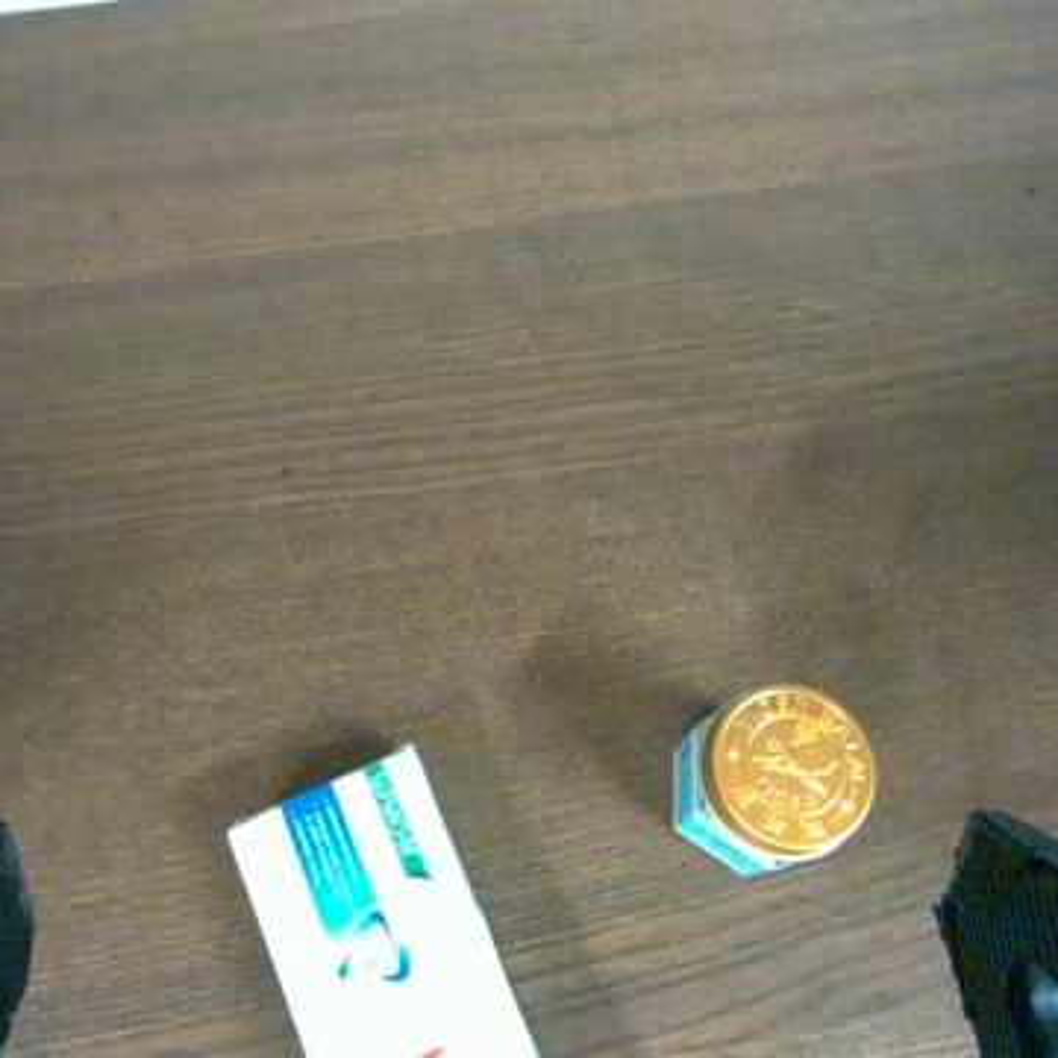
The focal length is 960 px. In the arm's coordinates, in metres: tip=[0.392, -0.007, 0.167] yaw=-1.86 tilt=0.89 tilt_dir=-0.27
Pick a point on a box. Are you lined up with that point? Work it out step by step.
Box: pixel (380, 941)
Spot straight below the gripper: (500, 936)
Gap right in the picture: about -0.030 m
Gap up in the picture: about -0.003 m
Picture right, in the arm's axes = (cos(yaw), sin(yaw)) = (cos(-1.86), sin(-1.86)) = (-0.285, -0.958)
Picture up, in the arm's axes = (-sin(yaw), cos(yaw)) = (0.958, -0.285)
Move = gap right * picture right + gap up * picture up = -0.030 * (-0.285, -0.958) + (-0.003) * (0.958, -0.285) = (0.006, 0.030) m
Goal = tip + move = (0.392, -0.007) + (0.006, 0.030) = (0.398, 0.023) m
Length of the move = sqrt(0.006^2 + 0.030^2) = 0.031 m
Lined up (within 0.02 m)? 0.031 >= 0.02, so no
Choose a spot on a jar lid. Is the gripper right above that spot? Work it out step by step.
Jar lid: pixel (792, 780)
Spot straight below the gripper: (500, 936)
Gap right in the picture: about 0.068 m
Gap up in the picture: about 0.033 m
Picture right, in the arm's axes = (cos(yaw), sin(yaw)) = (cos(-1.86), sin(-1.86)) = (-0.285, -0.958)
Picture up, in the arm's axes = (-sin(yaw), cos(yaw)) = (0.958, -0.285)
Move = gap right * picture right + gap up * picture up = 0.068 * (-0.285, -0.958) + 0.033 * (0.958, -0.285) = (0.012, -0.075) m
Goal = tip + move = (0.392, -0.007) + (0.012, -0.075) = (0.404, -0.082) m
Length of the move = sqrt(0.012^2 + (-0.075)^2) = 0.076 m
Lined up (within 0.02 m)? 0.076 >= 0.02, so no
